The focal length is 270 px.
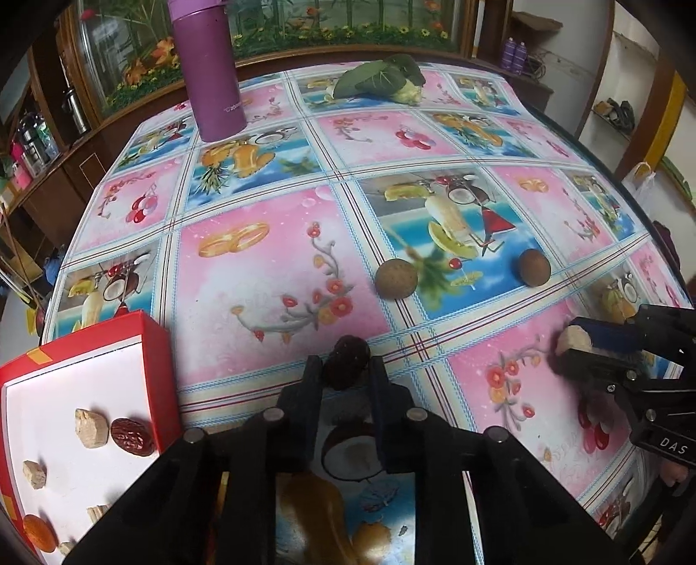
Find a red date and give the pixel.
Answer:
(132, 436)

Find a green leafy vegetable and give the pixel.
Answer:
(379,81)

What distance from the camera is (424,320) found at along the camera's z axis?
5.59 inches

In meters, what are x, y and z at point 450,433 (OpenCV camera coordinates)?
(0.031, 0.041, 0.068)

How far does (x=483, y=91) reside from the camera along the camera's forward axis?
1.183ft

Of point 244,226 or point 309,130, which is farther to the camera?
point 309,130

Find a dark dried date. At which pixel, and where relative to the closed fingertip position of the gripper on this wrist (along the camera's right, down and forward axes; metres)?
(347, 357), offset (0.001, -0.006, -0.013)

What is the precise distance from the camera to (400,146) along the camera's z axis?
23.5 centimetres

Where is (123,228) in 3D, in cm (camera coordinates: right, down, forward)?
(-21.3, -6.3, 18.7)

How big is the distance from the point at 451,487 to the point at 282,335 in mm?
111

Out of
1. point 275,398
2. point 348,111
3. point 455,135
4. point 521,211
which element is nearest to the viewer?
point 275,398

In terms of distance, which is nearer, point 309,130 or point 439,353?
point 439,353

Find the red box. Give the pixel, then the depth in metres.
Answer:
(152, 348), 0.107 metres

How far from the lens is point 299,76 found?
1.079 ft

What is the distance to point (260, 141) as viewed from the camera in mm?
249

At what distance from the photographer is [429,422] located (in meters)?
0.074

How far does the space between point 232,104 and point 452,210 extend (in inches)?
10.65

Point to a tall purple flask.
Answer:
(209, 70)

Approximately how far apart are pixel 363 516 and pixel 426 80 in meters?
0.563

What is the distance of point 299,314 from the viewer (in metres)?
0.145

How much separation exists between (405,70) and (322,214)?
28.7cm

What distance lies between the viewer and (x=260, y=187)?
202mm
